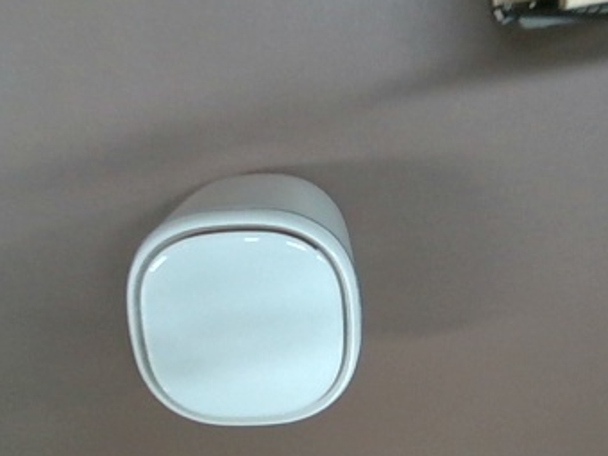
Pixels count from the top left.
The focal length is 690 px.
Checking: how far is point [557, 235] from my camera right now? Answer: 50.9 cm
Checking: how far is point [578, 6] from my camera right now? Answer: 31.6 cm
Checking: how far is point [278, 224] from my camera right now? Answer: 37.7 cm
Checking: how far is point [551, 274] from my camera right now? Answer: 51.8 cm
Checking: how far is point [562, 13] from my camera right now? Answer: 32.9 cm
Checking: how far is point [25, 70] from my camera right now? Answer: 49.3 cm
